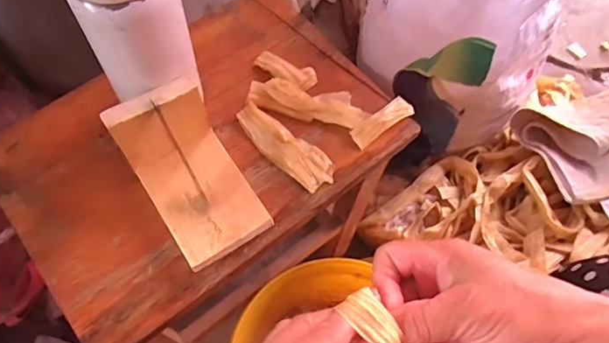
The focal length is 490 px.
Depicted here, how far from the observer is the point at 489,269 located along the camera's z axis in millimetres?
275

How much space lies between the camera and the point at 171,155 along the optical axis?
16.42 inches

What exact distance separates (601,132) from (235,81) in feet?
1.821

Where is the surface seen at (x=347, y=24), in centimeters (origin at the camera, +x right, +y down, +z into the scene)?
(7.9, -27.0, 91.6)

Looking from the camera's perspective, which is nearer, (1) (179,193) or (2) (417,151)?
(1) (179,193)

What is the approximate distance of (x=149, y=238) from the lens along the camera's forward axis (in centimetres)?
40.3

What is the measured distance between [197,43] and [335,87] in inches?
5.75

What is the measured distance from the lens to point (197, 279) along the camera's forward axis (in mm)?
385

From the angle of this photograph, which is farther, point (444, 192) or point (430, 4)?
point (444, 192)

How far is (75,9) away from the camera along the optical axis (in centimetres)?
31.9

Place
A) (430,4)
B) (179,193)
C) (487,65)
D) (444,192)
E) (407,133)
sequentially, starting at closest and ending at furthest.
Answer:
(179,193)
(407,133)
(430,4)
(487,65)
(444,192)

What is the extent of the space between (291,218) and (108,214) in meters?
0.159

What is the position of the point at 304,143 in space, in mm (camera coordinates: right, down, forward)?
(-1, -25, 441)

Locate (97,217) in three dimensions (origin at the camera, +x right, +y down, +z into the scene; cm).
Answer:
(-17.8, 4.0, 41.2)

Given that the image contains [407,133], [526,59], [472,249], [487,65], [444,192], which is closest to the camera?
[472,249]

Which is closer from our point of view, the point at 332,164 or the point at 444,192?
the point at 332,164

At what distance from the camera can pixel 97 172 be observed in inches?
16.80

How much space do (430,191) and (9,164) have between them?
59.2 centimetres

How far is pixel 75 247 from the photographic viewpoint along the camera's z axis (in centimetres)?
40.0

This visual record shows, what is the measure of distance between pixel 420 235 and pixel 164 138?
1.586 feet

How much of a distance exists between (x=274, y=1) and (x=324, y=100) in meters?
0.139

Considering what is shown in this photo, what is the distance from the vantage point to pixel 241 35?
0.503 meters

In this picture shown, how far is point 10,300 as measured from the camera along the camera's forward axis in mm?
626
